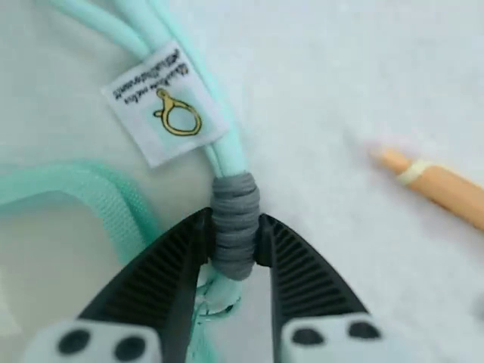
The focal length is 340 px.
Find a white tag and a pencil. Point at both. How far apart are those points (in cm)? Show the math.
White tag: pixel (165, 106), depth ~ 12.6 cm
Pencil: pixel (439, 190), depth ~ 13.0 cm
Offset in the image plane ~ 10.8 cm
Depth offset = 13.0 - 12.6 = 0.4 cm
Straight-line distance = sqrt(offset in the image plane**2 + depth offset**2) = sqrt(10.8**2 + 0.4**2) = 10.8 cm
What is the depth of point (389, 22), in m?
0.12
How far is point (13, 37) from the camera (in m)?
0.12
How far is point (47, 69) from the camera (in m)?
0.13
